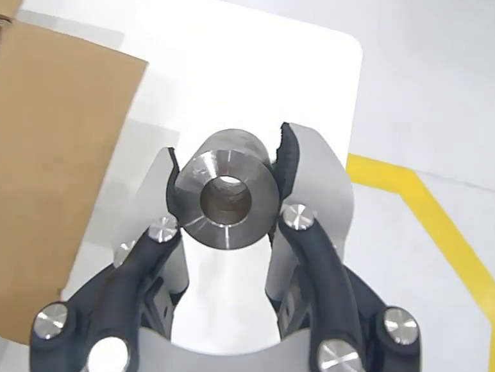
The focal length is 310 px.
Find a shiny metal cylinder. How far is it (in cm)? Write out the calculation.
Pixel: (229, 203)
Endpoints: (176, 193), (277, 186)
Span in pixels = √((277 − 176)² + (193 − 186)²) = 101 px
Actual span ≈ 3.4 cm
Distance from the camera = focal length × actual span / span in pixels = 310 × 3.4 / 101 = 10.4 cm
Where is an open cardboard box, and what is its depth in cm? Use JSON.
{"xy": [24, 159], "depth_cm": 22.6}
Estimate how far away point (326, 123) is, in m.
0.41
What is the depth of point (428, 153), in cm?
105.3
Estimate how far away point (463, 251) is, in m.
0.95
